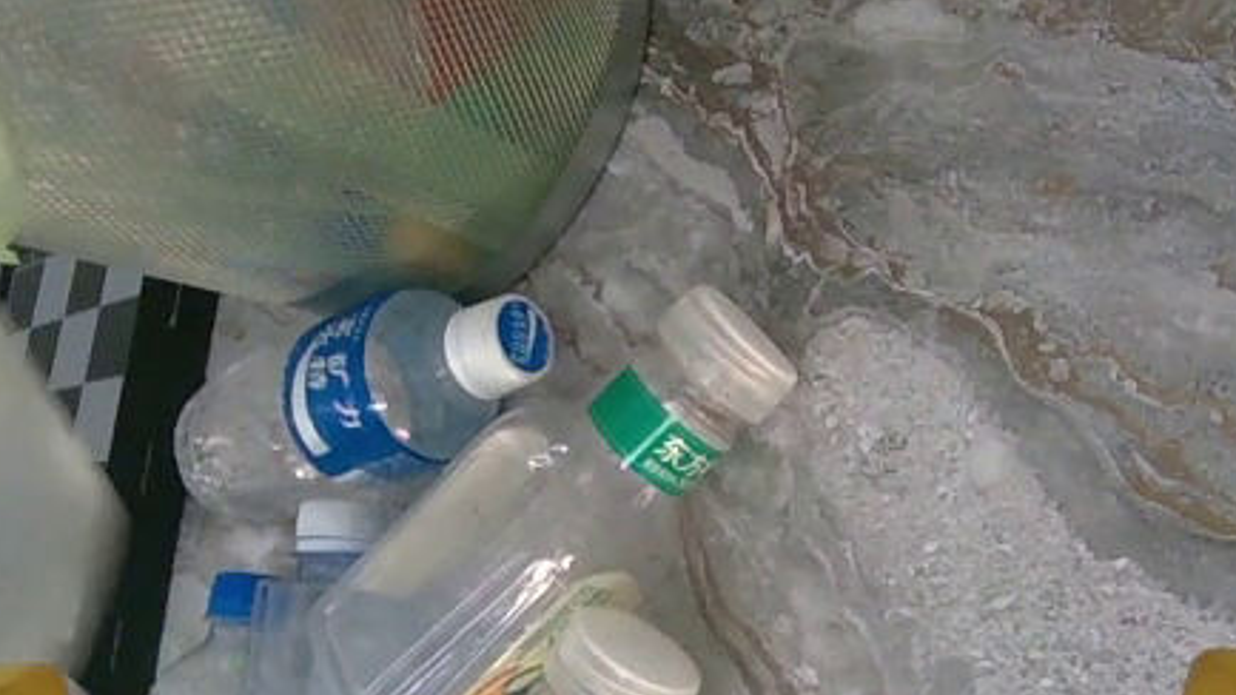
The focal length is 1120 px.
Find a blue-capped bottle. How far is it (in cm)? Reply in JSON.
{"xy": [383, 388], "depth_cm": 35.9}
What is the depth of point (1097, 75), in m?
0.291
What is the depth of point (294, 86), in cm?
31.0
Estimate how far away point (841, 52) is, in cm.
34.8
